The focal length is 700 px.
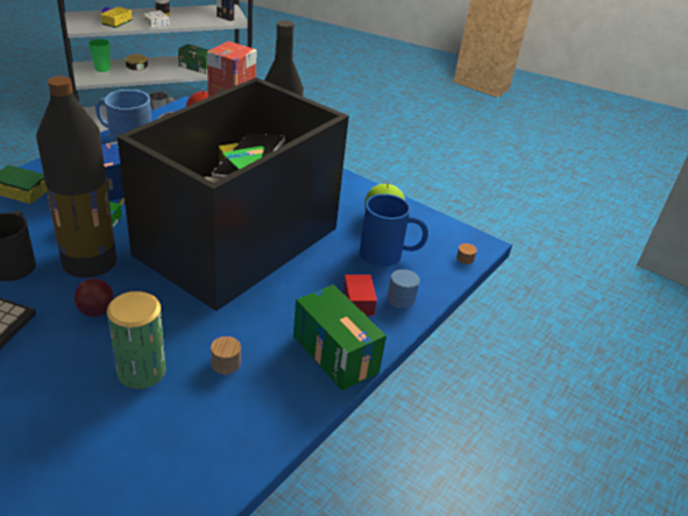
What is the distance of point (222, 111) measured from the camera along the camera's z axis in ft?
3.764

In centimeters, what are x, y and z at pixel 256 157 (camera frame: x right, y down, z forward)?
(-13.8, -15.8, 109.3)

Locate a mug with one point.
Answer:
[6, 252]

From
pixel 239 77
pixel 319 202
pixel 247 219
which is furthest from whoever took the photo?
pixel 239 77

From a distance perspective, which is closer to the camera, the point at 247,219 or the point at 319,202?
the point at 247,219

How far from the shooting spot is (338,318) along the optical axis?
952mm

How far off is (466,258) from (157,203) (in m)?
0.518

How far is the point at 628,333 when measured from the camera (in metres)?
2.044

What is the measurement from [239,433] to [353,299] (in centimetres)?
28.0

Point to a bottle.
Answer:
(76, 183)

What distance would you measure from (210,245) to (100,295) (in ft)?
0.577

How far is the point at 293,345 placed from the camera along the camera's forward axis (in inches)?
39.62

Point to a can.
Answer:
(137,339)

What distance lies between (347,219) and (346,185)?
0.114m

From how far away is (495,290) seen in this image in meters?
2.137

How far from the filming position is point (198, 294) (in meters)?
1.054

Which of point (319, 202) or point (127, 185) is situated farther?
point (319, 202)

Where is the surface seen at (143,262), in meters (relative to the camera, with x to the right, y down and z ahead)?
(-0.326, 0.007, 1.115)

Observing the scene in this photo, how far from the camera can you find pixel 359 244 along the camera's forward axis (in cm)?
121.6

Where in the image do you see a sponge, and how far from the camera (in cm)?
(19, 184), 120.1 cm

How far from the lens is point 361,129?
287.3 centimetres
